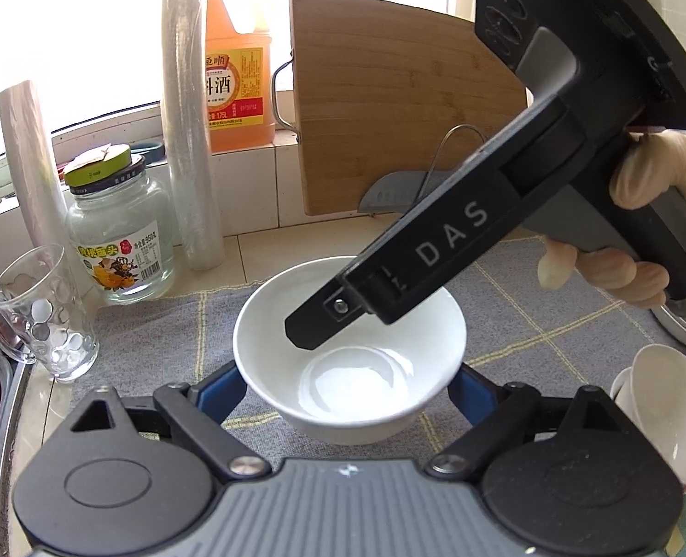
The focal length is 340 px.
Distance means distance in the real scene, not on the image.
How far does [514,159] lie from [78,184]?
1.035 ft

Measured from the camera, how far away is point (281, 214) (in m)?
0.429

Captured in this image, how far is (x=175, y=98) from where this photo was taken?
25.3 centimetres

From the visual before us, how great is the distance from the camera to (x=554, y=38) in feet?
0.242

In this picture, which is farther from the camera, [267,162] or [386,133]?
[267,162]

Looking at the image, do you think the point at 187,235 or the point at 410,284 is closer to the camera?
the point at 410,284

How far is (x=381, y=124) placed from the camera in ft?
1.127

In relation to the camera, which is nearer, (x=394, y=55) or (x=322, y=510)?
(x=322, y=510)

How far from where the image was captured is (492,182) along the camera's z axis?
0.242 ft

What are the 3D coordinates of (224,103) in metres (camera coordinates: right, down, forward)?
(-0.132, -0.195, 0.332)

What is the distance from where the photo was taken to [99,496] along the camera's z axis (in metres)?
0.040

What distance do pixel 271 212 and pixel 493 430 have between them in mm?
394

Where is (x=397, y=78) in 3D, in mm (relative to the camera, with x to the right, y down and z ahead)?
(59, -224, 334)

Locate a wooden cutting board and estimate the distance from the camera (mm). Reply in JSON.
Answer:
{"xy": [398, 126], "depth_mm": 351}

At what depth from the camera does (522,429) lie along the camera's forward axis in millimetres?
74

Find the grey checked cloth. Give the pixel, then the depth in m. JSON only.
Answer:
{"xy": [537, 305], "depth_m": 0.322}

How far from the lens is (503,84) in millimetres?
391

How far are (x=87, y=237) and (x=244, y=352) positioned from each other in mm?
226

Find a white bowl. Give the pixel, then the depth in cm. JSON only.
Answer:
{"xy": [352, 388], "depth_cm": 16.2}

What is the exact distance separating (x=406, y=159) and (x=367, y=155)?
0.049 metres
